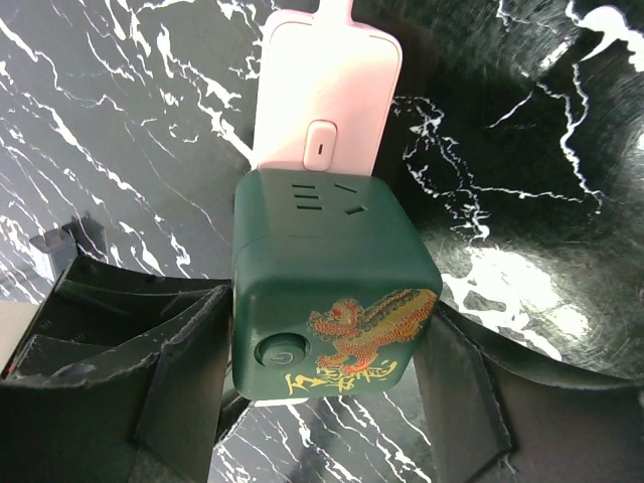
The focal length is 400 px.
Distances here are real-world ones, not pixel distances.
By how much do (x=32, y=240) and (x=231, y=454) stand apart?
269 millimetres

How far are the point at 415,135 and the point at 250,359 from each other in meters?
0.10

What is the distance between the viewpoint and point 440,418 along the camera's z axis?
10.6cm

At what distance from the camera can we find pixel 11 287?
52.1 centimetres

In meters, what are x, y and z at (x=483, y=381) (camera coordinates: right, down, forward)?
(0.031, 0.027, 0.077)

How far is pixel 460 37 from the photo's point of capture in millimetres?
130

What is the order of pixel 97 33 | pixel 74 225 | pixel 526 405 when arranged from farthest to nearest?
pixel 74 225 > pixel 97 33 > pixel 526 405

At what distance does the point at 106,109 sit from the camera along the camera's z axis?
9.68 inches

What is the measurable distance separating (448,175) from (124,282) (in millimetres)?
168

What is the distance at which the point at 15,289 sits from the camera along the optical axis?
0.52 metres

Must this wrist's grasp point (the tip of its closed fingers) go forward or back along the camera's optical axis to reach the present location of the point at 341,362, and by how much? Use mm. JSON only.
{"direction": "back", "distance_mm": 32}

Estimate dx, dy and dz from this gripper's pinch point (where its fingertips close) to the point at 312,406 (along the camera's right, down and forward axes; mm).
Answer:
(-8, 92, 124)

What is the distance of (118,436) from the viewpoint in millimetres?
63

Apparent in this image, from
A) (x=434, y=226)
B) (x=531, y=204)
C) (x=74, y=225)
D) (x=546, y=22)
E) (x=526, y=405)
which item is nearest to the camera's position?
(x=526, y=405)

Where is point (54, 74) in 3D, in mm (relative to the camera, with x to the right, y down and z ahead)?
(-180, -114, 259)

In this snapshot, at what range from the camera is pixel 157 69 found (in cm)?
20.8

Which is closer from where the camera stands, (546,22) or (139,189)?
(546,22)

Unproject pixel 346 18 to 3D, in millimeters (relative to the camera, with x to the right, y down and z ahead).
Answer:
(6, -68, 117)

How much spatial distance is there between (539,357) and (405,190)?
3.78 inches

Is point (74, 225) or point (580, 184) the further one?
point (74, 225)

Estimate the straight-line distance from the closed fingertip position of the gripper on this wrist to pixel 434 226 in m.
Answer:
0.06

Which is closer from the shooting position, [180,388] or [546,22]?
[180,388]

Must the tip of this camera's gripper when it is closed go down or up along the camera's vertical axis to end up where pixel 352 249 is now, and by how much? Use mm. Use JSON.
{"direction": "up", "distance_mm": 19}

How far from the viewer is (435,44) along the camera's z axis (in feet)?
0.44

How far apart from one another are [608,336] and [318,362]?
114mm

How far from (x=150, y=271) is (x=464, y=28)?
0.888ft

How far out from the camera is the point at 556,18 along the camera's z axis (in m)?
0.12
